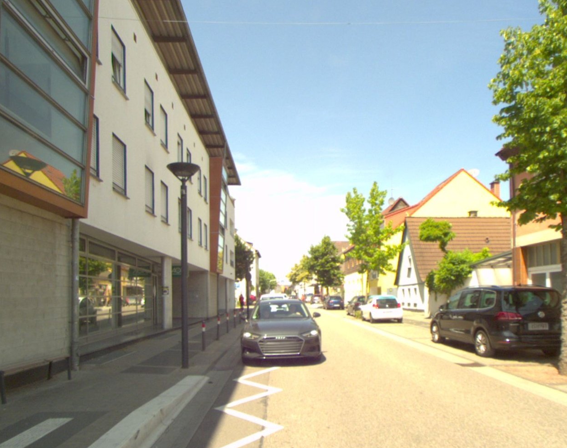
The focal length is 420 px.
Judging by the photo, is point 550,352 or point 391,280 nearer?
point 550,352

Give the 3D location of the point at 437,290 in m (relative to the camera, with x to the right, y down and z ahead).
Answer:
(8.44, 3.72, 22.61)

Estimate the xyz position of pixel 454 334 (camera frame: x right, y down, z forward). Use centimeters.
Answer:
(461, 298, 1091)

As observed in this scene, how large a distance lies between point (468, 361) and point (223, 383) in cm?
572

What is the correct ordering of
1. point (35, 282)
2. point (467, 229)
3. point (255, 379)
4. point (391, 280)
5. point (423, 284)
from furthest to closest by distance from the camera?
point (391, 280), point (467, 229), point (423, 284), point (255, 379), point (35, 282)

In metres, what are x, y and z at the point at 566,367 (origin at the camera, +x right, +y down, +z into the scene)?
(5.20, 2.64, 7.36)

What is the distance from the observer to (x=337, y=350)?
36.7ft

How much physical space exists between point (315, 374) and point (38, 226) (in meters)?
5.79

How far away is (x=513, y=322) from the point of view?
8867mm

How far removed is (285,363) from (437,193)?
102 ft

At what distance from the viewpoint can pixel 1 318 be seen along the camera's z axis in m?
6.10

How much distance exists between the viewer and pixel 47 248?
753 cm

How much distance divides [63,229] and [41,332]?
209cm

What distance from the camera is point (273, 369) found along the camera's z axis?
28.8 ft

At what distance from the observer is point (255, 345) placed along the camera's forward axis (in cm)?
848

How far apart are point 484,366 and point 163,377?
22.4ft

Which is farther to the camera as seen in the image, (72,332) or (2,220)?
(72,332)

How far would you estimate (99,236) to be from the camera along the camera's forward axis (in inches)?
398

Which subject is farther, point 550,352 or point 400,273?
point 400,273

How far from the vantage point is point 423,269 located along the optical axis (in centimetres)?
2661

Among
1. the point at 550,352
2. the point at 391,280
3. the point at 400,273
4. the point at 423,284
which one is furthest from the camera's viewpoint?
the point at 391,280

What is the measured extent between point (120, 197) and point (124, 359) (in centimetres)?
439

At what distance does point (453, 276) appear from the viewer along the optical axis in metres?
20.3
